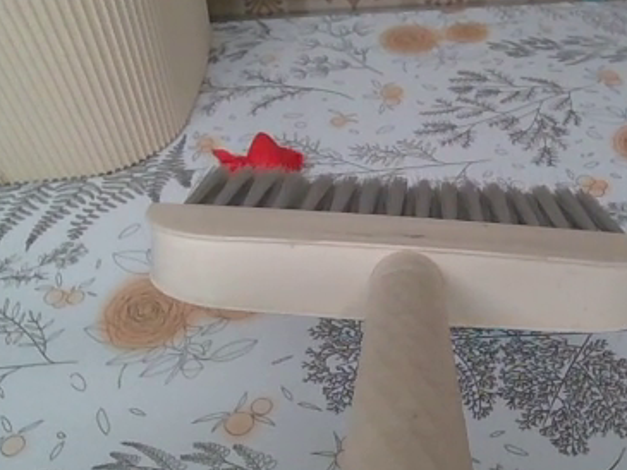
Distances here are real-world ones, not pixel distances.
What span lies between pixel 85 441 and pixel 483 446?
157mm

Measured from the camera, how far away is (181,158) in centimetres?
39.7

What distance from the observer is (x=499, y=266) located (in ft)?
0.594

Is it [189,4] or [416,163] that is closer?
[416,163]

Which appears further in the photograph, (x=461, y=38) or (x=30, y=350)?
(x=461, y=38)

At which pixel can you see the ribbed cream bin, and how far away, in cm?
[14, 19], 32.0 cm

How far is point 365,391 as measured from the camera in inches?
4.54

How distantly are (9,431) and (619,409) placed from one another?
9.66 inches

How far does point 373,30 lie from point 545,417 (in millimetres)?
318

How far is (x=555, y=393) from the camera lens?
0.852 feet

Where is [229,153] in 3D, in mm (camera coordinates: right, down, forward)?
(-46, -45, 388)

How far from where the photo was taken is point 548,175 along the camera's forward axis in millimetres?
353

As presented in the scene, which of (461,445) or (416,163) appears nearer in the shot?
(461,445)

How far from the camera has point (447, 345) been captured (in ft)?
0.444

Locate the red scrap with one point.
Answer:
(256, 153)

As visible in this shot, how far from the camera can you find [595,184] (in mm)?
345

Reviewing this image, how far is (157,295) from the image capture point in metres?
0.324

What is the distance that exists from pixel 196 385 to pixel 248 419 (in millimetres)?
29

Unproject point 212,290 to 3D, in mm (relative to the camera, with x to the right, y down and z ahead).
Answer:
(-28, 16, 196)
